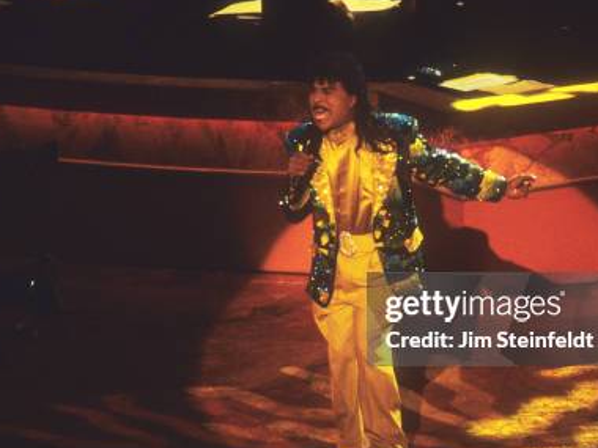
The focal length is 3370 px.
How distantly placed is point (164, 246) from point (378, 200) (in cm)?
684

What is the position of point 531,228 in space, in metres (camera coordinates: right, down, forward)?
(1.32, 0.03, 19.20)

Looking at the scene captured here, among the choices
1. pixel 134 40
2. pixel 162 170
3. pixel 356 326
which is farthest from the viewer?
pixel 134 40

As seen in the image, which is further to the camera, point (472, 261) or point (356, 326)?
point (472, 261)

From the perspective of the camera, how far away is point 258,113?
20.1m

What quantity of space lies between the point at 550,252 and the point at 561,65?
5090 mm

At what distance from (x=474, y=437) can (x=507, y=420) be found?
492 millimetres

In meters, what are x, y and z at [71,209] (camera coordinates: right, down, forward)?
(-1.44, -0.09, 21.38)

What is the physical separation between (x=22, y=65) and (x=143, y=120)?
292cm

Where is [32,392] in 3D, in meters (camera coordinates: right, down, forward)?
(-1.37, 0.86, 17.28)

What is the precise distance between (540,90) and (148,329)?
277 centimetres

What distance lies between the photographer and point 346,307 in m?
14.4

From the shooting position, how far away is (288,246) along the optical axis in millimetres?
20532

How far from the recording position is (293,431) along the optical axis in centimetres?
1599

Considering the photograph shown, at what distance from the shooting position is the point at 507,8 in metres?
28.2

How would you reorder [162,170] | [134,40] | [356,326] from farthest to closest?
[134,40], [162,170], [356,326]

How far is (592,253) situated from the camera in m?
19.5

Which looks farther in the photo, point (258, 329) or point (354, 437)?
point (258, 329)

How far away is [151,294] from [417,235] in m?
5.95

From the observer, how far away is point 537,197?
19.2 metres

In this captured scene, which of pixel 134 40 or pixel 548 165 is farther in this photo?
pixel 134 40

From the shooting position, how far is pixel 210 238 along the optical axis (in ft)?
68.4

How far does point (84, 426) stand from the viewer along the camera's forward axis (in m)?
16.3
